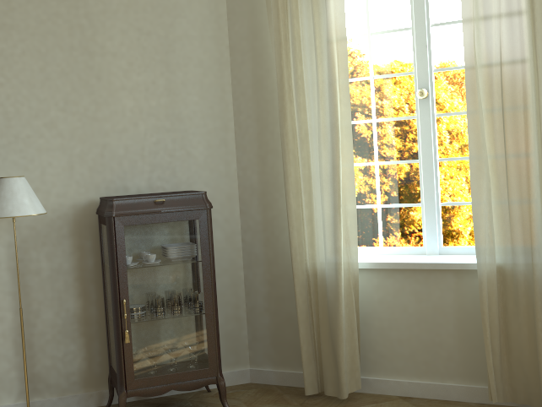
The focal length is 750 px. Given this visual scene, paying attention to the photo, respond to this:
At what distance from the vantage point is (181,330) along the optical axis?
4.54 m

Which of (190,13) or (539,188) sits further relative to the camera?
(190,13)

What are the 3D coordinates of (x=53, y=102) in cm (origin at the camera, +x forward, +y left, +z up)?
(476, 140, 65)

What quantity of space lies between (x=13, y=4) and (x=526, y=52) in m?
3.10

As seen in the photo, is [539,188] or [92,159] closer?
[539,188]

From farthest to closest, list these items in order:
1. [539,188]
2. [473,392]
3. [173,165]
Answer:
[173,165]
[473,392]
[539,188]

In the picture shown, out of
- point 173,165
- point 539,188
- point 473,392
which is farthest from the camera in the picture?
point 173,165

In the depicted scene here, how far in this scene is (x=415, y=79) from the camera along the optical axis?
16.2ft

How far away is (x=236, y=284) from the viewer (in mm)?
5234

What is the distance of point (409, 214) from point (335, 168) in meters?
0.74

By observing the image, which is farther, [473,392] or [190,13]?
[190,13]

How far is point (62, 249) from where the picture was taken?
15.8 feet

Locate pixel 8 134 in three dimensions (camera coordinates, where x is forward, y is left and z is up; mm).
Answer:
(4668, 1670, 437)

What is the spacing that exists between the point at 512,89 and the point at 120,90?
2437mm

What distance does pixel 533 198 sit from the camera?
13.8 feet

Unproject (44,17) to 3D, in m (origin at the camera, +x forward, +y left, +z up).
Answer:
(4.72, 1.45, 1.20)

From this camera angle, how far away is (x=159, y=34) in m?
4.99

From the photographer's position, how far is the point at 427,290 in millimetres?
4723

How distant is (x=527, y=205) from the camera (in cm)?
426

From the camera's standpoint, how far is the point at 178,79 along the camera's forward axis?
16.5 ft

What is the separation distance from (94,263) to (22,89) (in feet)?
4.01

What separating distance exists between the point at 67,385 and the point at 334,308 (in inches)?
71.5

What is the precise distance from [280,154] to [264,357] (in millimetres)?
1416
